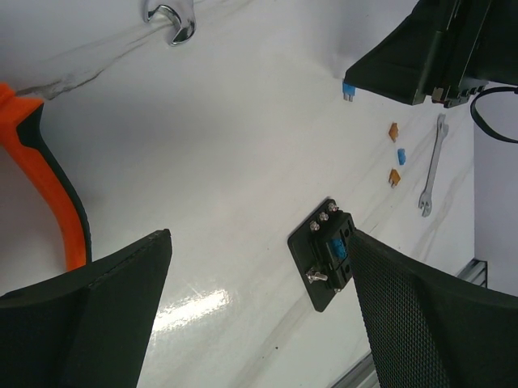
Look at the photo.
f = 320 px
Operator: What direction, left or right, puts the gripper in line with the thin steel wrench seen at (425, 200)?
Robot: right
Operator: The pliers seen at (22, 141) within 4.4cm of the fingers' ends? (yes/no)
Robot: no
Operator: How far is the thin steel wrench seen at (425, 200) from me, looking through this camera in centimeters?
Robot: ~45.8cm
